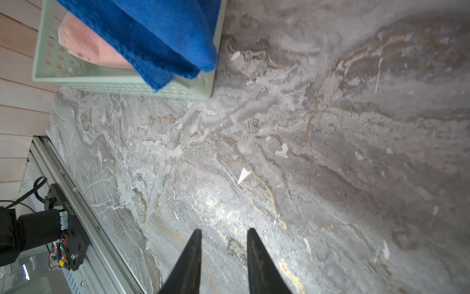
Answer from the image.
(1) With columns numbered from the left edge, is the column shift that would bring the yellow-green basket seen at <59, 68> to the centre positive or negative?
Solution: Positive.
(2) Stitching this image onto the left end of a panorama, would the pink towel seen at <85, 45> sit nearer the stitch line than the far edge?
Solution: No.
